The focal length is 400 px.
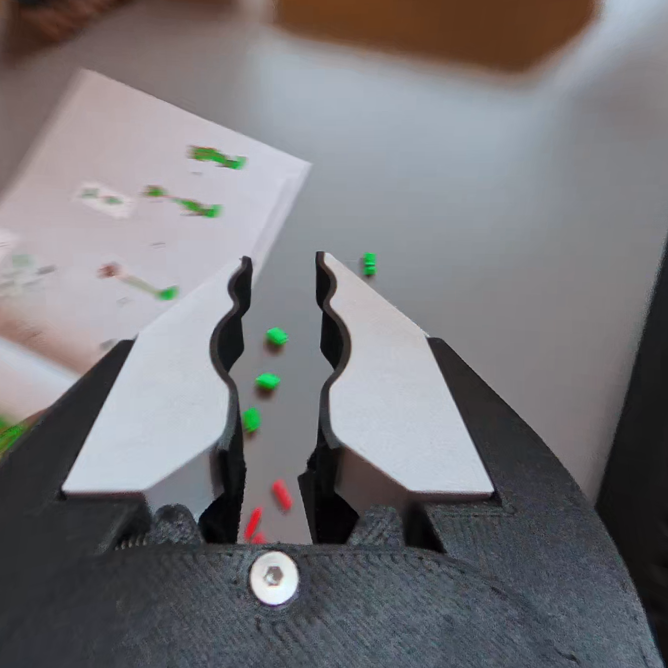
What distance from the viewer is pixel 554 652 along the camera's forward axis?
5.1 cm

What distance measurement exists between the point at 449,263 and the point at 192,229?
17.1cm

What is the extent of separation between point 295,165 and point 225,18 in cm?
12.9

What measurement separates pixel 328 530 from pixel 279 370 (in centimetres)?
9.4

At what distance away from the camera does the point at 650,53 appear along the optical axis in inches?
12.09

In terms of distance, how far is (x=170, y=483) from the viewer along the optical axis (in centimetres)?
6.5

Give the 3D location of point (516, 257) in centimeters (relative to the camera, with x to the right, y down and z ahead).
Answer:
(11.7, -5.2, 27.9)

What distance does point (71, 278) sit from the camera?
0.237 metres

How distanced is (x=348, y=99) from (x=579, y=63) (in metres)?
0.171

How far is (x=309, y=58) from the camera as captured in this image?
0.276m

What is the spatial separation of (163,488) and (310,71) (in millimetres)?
300

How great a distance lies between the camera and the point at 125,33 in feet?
0.852

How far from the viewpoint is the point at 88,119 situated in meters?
0.251

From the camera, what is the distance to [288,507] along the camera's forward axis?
244mm

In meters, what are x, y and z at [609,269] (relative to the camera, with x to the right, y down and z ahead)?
(0.177, -0.044, 0.285)

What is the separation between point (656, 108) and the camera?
30.3cm

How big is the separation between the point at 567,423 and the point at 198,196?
0.273m

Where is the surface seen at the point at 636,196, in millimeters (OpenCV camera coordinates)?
(201, -95, 293)
